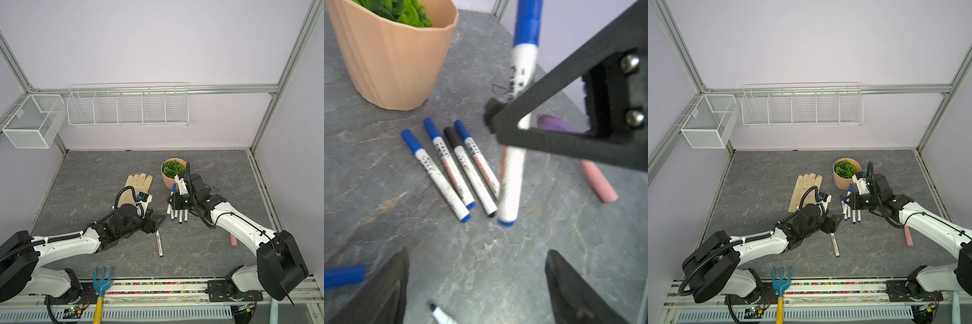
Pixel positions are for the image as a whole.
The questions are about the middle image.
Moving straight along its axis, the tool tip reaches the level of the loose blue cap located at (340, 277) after 3.3 cm.
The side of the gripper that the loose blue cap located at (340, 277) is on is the left.
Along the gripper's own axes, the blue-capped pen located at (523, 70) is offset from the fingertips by 2.8 cm right, 8.4 cm up and 4.4 cm forward.
